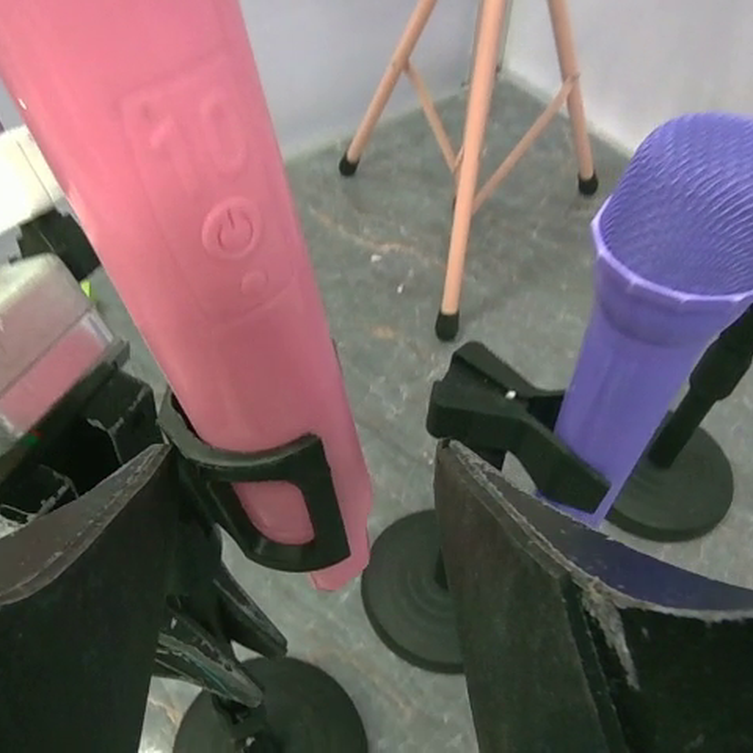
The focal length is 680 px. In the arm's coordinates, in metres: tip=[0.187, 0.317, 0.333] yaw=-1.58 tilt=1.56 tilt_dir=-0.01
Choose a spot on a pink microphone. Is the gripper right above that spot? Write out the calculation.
Pink microphone: at (129, 74)
Going straight down, the gripper lands at: (306, 454)
Offset right in the picture ≈ -0.017 m
Offset up in the picture ≈ 0.000 m
Picture right, in the arm's axes = (cos(yaw), sin(yaw)) = (cos(-1.58), sin(-1.58)) = (-0.009, -1.000)
Picture up, in the arm's axes = (-sin(yaw), cos(yaw)) = (1.000, -0.009)
Move = offset right × picture right + offset up × picture up = -0.017 × (-0.009, -1.000) + 0.000 × (1.000, -0.009) = (0.000, 0.017) m
New position = tip + move = (0.187, 0.317) + (0.000, 0.017) = (0.187, 0.334) m
Distance to move = √(0.000² + 0.017²) = 0.017 m
Lined up (within 0.02 m)? 0.017 < 0.02, so yes
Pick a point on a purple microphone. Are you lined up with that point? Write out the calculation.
Purple microphone: at (697, 215)
Going straight down, the gripper lands at: (306, 454)
Offset right in the picture ≈ 0.097 m
Offset up in the picture ≈ 0.055 m
Picture right, in the arm's axes = (cos(yaw), sin(yaw)) = (cos(-1.58), sin(-1.58)) = (-0.009, -1.000)
Picture up, in the arm's axes = (-sin(yaw), cos(yaw)) = (1.000, -0.009)
Move = offset right × picture right + offset up × picture up = 0.097 × (-0.009, -1.000) + 0.055 × (1.000, -0.009) = (0.054, -0.097) m
New position = tip + move = (0.187, 0.317) + (0.054, -0.097) = (0.241, 0.220) m
Distance to move = √(0.054² + (-0.097)²) = 0.111 m
Lined up (within 0.02 m)? 0.111 ≥ 0.02, so no
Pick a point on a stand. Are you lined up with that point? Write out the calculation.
Stand: at (675, 501)
Going straight down, the gripper lands at: (306, 454)
Offset right in the picture ≈ 0.242 m
Offset up in the picture ≈ 0.146 m, after correcting for the viewing angle (in raw pixels, the point is below the landing spot)
Picture right, in the arm's axes = (cos(yaw), sin(yaw)) = (cos(-1.58), sin(-1.58)) = (-0.009, -1.000)
Picture up, in the arm's axes = (-sin(yaw), cos(yaw)) = (1.000, -0.009)
Move = offset right × picture right + offset up × picture up = 0.242 × (-0.009, -1.000) + 0.146 × (1.000, -0.009) = (0.144, -0.243) m
New position = tip + move = (0.187, 0.317) + (0.144, -0.243) = (0.331, 0.074) m
Distance to move = √(0.144² + (-0.243)²) = 0.282 m
Lined up (within 0.02 m)? 0.282 ≥ 0.02, so no
